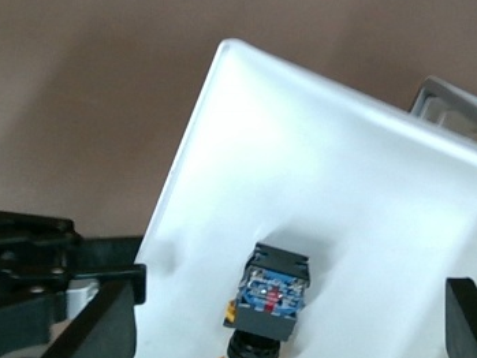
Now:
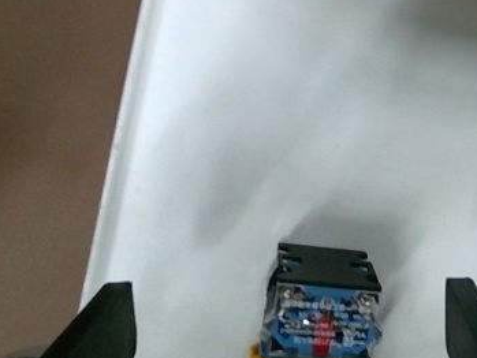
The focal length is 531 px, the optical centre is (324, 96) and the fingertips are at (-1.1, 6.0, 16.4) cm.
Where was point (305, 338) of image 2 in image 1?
[261, 299]
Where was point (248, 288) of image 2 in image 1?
[234, 266]
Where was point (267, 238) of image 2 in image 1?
[250, 238]
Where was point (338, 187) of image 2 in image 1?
[297, 216]
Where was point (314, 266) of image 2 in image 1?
[273, 259]
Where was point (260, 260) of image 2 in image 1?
[243, 250]
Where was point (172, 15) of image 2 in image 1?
[219, 100]
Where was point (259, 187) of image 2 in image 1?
[250, 208]
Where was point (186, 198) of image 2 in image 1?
[206, 209]
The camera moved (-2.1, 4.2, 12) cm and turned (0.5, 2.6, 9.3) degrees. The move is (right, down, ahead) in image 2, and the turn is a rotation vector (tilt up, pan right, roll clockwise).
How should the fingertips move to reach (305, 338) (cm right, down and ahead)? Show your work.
Match in image 1: (261, 299)
Lens distortion: small, but the parallax is too slight for a reliable depth
Depth ≈ 16.2 cm
Right of the camera = (x − centre x) × depth ÷ focal length = (305 − 324) × 16.2 ÷ 531 = -0.6 cm
Down from the camera = (y − centre y) × depth ÷ focal length = (338 − 96) × 16.2 ÷ 531 = 7.4 cm
From the fingertips = (right, down, depth) − fingertips = (-0.6, 7.4, 16.2) − (-1.1, 6.0, 16.4) = (0.5, 1.4, -0.2) cm
Is that point where the fingertips would close? maybe
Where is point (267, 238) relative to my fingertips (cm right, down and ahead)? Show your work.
Match in image 1: (250, 238)
Lens distortion: small, but the parallax is too slight for a reliable depth
Depth ≈ 19.3 cm
Right of the camera = (x − centre x) × depth ÷ focal length = (267 − 324) × 19.3 ÷ 531 = -2.1 cm
Down from the camera = (y − centre y) × depth ÷ focal length = (238 − 96) × 19.3 ÷ 531 = 5.2 cm
From the fingertips = (right, down, depth) − fingertips = (-2.1, 5.2, 19.3) − (-1.1, 6.0, 16.4) = (-1.0, -0.8, 2.9) cm
Is that point where the fingertips would close? no
